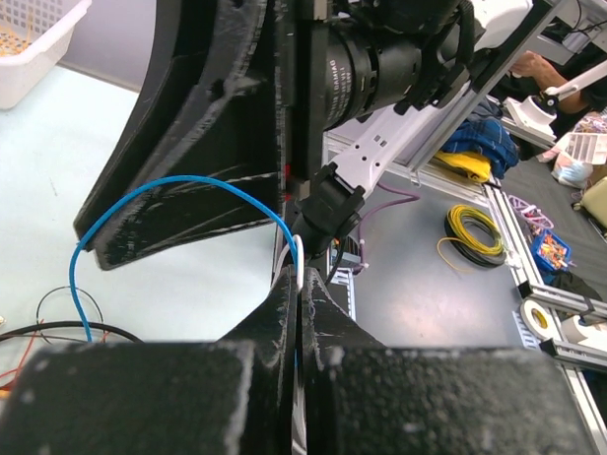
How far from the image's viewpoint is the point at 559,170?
11.016 feet

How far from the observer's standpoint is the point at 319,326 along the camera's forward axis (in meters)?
0.088

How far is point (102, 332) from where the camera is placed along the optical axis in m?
0.415

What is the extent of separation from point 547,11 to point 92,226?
472 mm

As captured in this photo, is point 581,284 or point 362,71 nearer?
point 362,71

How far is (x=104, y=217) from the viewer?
0.153 m

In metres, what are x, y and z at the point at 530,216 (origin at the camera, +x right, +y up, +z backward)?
(1.560, 0.077, -2.623)

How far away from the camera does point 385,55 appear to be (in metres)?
0.212

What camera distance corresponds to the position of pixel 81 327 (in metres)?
0.410

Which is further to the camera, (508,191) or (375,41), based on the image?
(508,191)

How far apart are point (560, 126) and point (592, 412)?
3.716 feet

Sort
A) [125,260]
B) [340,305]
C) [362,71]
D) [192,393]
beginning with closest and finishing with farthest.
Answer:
[192,393] < [125,260] < [362,71] < [340,305]

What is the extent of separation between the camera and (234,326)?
480 millimetres

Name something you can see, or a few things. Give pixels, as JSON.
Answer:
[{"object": "blue cable", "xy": [183, 178]}]

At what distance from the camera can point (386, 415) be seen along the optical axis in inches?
1.18

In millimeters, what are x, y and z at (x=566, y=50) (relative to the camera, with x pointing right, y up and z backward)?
(561, 377, -817)

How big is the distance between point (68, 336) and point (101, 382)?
1.467 ft

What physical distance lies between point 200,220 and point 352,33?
0.408 ft
